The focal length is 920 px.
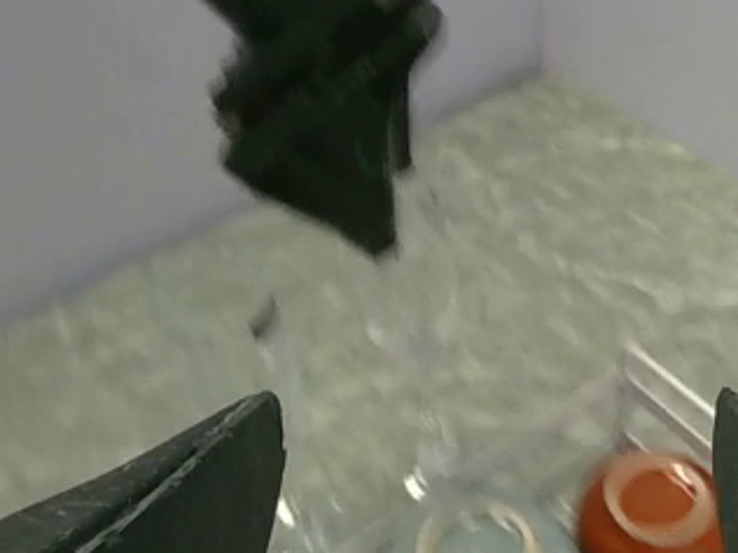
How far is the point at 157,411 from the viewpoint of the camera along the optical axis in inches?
26.72

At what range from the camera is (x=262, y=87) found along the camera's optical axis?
1.125 ft

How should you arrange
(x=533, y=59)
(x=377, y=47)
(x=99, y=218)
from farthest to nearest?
(x=533, y=59) → (x=99, y=218) → (x=377, y=47)

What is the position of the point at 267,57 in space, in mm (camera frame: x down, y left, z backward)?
(-78, 35, -339)

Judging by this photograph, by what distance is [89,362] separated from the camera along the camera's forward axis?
28.62 inches

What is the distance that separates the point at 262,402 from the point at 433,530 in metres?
0.292

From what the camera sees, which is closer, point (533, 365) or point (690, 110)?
point (533, 365)

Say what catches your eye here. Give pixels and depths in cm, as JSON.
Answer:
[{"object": "red-brown mug", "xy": [659, 528], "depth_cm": 42.5}]

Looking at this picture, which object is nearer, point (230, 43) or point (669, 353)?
point (669, 353)

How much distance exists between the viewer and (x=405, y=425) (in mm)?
630

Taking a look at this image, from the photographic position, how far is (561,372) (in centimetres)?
64.2

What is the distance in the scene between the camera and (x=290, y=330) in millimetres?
718

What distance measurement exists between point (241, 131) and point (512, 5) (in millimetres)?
615

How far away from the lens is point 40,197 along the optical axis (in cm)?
74.9

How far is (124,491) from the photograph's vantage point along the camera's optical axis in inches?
4.11

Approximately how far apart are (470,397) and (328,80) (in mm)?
349

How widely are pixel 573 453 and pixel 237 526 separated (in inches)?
19.33

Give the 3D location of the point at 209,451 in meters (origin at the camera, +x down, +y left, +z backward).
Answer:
(0.022, 0.020, -0.119)
